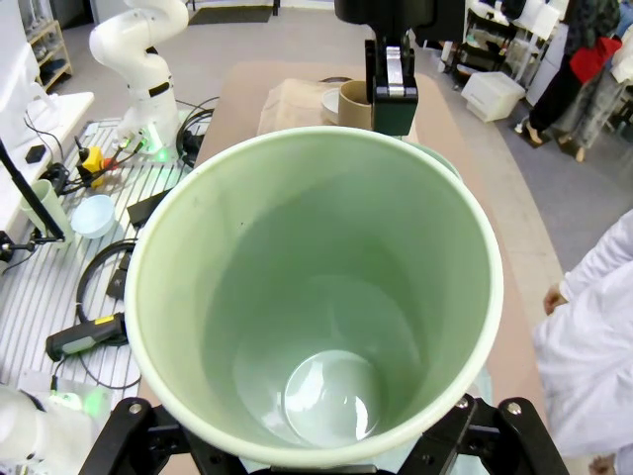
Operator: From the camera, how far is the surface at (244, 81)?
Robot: About 867 millimeters
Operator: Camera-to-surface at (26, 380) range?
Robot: About 504 millimeters
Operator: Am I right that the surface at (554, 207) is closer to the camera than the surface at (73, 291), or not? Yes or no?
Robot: No
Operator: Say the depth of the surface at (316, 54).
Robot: About 2770 millimeters
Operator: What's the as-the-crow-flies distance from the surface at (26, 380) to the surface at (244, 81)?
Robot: About 882 millimeters
